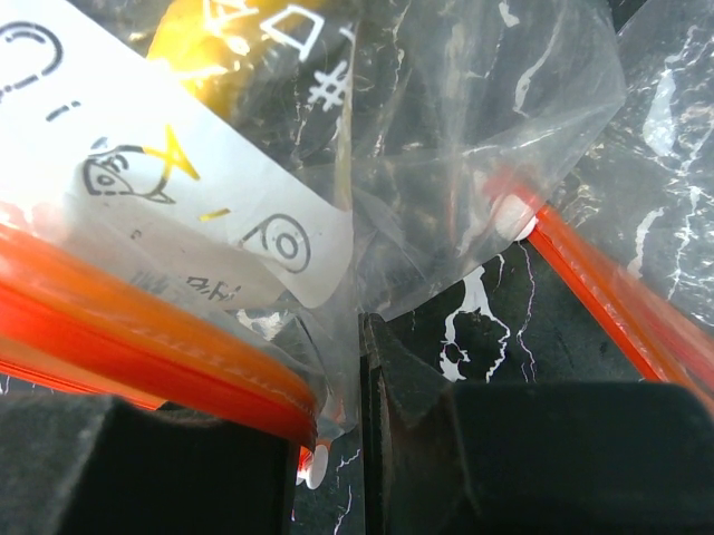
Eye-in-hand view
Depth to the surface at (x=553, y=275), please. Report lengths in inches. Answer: 5.9
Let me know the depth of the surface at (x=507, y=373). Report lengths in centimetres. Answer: 15.7
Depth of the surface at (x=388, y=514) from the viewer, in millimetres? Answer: 74
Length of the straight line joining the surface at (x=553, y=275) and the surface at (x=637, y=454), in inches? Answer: 5.0
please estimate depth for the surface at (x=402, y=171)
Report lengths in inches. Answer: 6.9
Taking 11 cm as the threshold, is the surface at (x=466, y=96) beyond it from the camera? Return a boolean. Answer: True
